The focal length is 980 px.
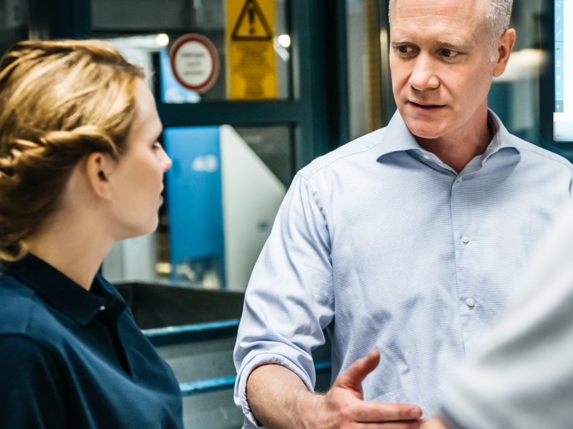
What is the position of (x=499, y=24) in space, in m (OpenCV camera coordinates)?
(0.44, -0.39, 1.99)

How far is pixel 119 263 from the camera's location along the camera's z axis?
12.3 ft

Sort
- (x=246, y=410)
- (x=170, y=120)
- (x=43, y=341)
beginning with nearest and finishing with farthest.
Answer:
1. (x=43, y=341)
2. (x=246, y=410)
3. (x=170, y=120)

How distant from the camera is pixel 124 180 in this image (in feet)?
4.82

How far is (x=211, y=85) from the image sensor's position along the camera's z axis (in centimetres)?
369

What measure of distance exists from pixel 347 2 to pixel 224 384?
1562mm

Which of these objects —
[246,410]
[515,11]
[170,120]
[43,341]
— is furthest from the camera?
[515,11]

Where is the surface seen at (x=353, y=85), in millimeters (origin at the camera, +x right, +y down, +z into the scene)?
(270, -515, 3914)

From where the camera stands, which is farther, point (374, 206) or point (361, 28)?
point (361, 28)

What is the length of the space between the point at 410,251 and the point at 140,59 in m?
1.97

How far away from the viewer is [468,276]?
1852 millimetres

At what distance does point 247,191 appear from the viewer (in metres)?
3.83

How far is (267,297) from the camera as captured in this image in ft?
5.97

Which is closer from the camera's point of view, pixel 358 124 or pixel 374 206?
pixel 374 206

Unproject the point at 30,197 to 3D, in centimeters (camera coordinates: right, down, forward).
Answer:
(-35, -2, 140)

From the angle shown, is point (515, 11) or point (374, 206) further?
point (515, 11)

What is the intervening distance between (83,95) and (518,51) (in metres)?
3.20

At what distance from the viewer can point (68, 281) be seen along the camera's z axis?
1408mm

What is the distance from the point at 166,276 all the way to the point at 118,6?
100 centimetres

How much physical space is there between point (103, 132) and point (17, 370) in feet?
1.20

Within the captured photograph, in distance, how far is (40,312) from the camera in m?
1.31

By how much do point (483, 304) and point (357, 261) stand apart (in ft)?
0.83

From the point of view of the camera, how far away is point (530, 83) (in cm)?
427
